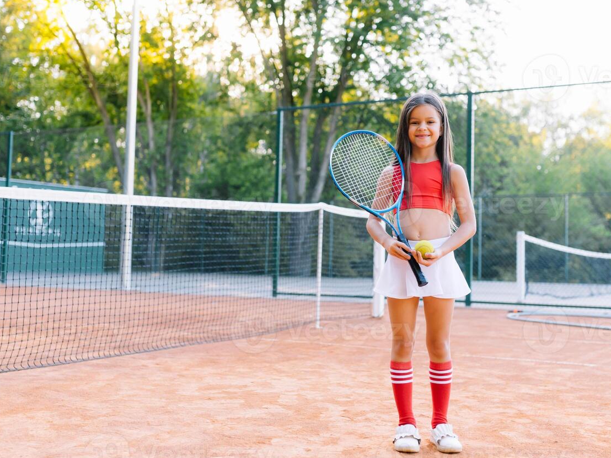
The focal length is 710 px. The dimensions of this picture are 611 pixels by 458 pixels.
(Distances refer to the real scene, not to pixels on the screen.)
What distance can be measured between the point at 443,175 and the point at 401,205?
0.22 meters

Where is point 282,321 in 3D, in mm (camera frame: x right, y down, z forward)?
(-241, 974, 7484)

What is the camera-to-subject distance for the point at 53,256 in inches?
551

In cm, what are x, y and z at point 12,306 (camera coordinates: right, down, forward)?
(-352, 94, 849)

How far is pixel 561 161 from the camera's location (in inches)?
1050

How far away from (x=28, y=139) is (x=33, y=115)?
5.04 metres

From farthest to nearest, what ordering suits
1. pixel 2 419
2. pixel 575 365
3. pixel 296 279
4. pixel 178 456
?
1. pixel 296 279
2. pixel 575 365
3. pixel 2 419
4. pixel 178 456

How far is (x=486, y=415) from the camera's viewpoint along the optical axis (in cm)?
347

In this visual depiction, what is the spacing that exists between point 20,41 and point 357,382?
67.3 feet

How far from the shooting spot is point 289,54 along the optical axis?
17.0 meters

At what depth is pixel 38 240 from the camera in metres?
13.7

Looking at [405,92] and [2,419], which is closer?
[2,419]

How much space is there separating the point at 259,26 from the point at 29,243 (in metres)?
7.64

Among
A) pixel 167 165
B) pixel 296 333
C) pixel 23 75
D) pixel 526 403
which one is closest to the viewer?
pixel 526 403

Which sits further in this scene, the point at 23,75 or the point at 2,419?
the point at 23,75

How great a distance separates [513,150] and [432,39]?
6345mm

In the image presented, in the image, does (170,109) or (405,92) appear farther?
(170,109)

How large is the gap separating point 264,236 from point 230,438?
1264 cm

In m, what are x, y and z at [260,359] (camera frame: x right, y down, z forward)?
(-0.32, 0.93, 5.06)

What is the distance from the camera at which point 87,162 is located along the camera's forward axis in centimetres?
1891

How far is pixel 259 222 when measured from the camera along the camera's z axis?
14935 mm

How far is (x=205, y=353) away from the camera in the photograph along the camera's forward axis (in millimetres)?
5316

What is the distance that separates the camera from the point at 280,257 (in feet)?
41.5
